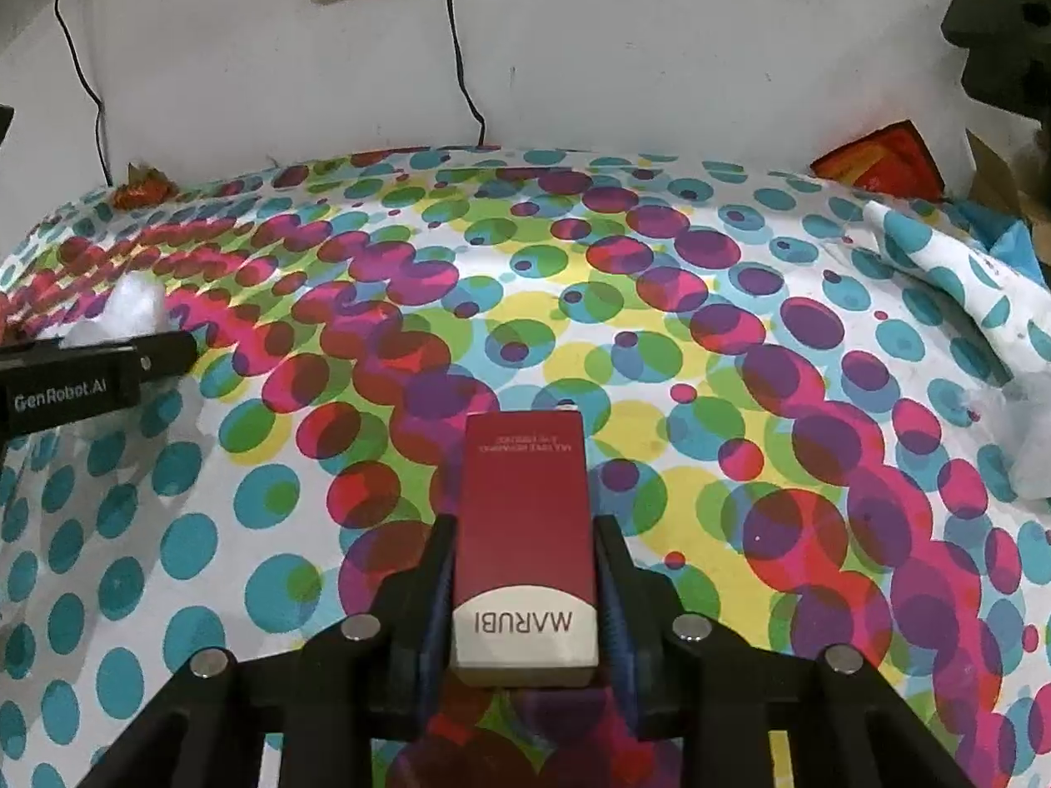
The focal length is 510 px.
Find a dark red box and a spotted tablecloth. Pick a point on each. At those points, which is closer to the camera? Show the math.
Dark red box: pixel (524, 510), depth ≈ 10.4 cm
Spotted tablecloth: pixel (824, 335), depth ≈ 17.0 cm
Comparison: 10.4 < 17.0
Closer: dark red box
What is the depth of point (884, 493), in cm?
12.6
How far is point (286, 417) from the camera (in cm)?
16.7
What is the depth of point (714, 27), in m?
0.21
